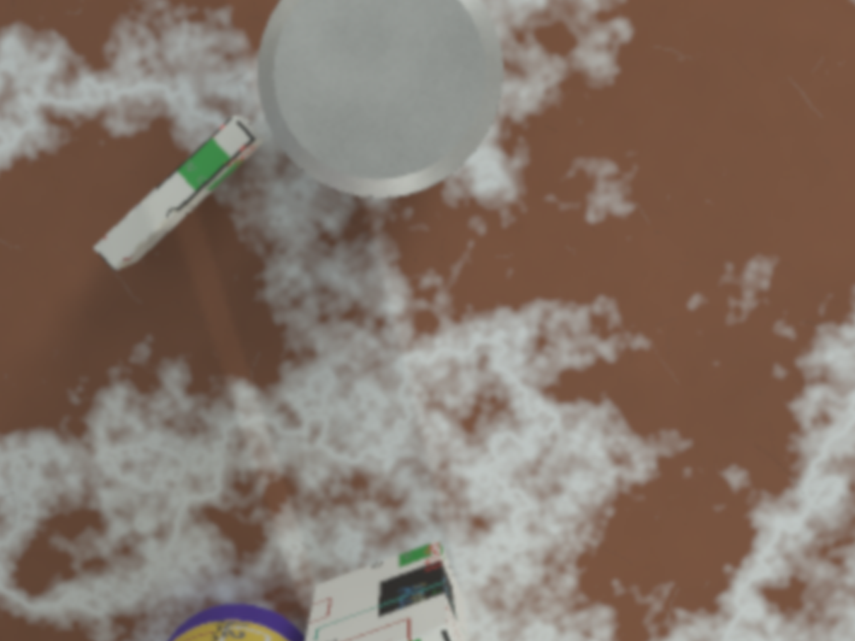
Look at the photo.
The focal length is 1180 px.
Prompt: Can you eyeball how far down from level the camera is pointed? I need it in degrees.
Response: 82 deg

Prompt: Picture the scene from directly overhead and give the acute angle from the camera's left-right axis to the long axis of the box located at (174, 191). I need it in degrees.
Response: 42 deg

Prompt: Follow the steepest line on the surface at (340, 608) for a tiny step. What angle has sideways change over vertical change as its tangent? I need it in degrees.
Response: 0 deg

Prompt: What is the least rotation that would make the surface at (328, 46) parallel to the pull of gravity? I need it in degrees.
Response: 90 deg

